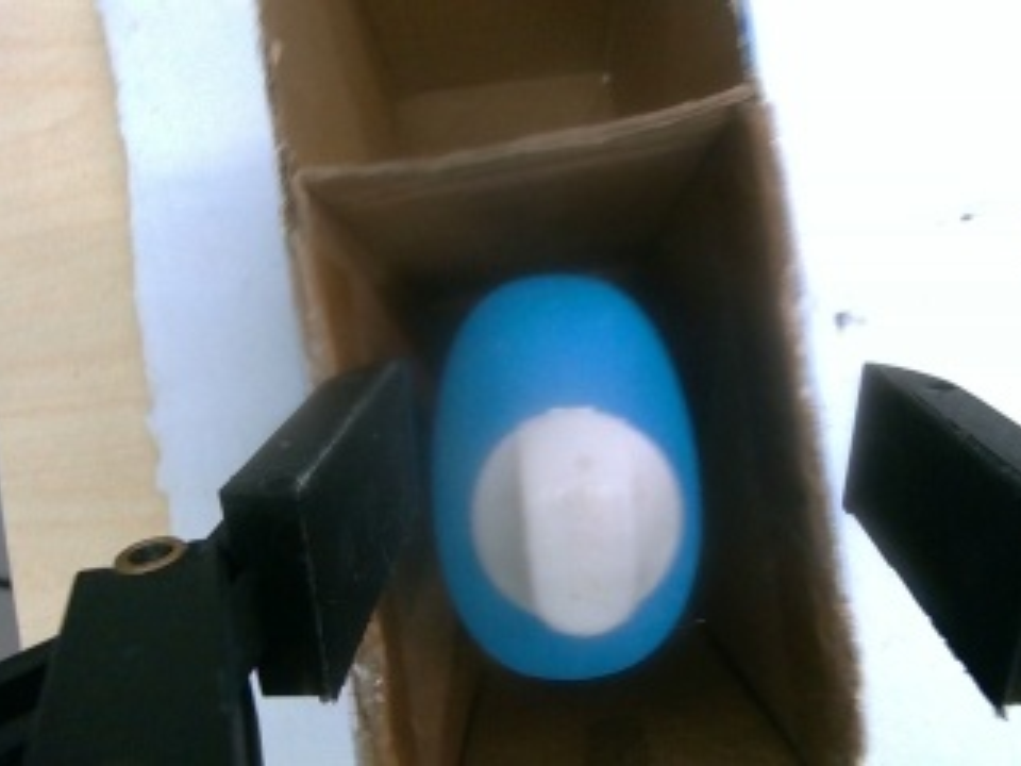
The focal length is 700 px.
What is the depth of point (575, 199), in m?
0.184
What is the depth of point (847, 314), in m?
0.306
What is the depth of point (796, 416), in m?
0.142
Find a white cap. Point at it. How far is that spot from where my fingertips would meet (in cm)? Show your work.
Where the fingertips would meet: pixel (624, 429), depth ≈ 11.4 cm
White cap: pixel (575, 518), depth ≈ 10.2 cm
Ahead = object depth - fingertip depth = 10.2 - 11.4 = -1.2 cm
Right of the fingertips ≈ -0.8 cm
Down from the fingertips ≈ 1.2 cm
Total distance = √(ahead² + right² + down²) = √((-1.2)² + (-0.8)² + 1.2²) = 1.9 cm
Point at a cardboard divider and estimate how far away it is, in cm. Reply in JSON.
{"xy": [528, 151], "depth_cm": 14.7}
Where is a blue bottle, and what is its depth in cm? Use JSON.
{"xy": [566, 384], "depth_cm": 12.1}
